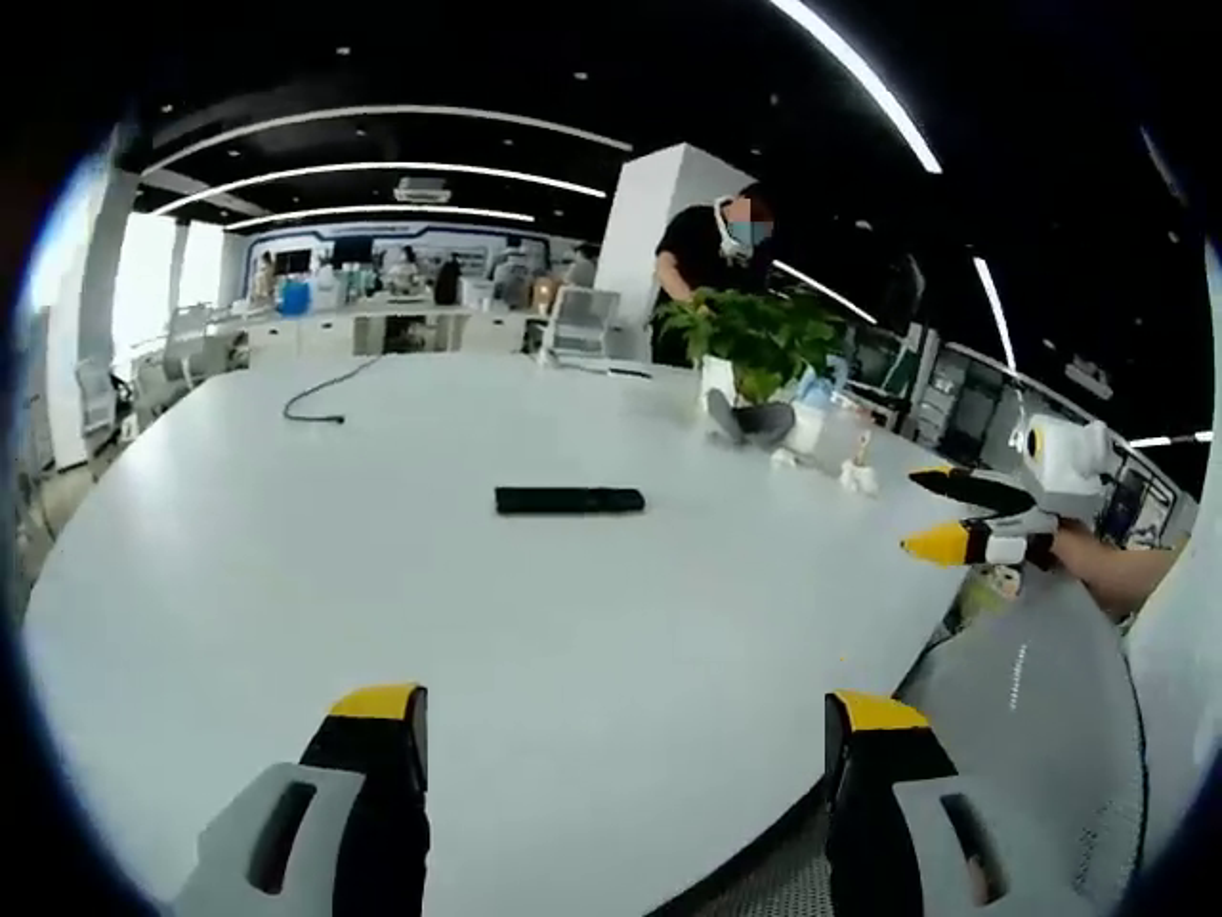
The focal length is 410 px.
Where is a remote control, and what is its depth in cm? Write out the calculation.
Position in the image: (569, 501)
Endpoints: (495, 501), (644, 501)
Span in pixels = 644 - 495 = 149 px
True span ≈ 15.1 cm
Depth = focal length · true span / span in pixels = 410 · 15.1 / 149 = 41.6 cm
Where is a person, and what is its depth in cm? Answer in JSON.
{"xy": [711, 258], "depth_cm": 138.1}
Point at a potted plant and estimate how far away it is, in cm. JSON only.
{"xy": [755, 341], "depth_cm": 69.0}
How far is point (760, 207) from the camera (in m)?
1.274
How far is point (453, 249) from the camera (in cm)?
370.9
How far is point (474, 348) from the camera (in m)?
2.418
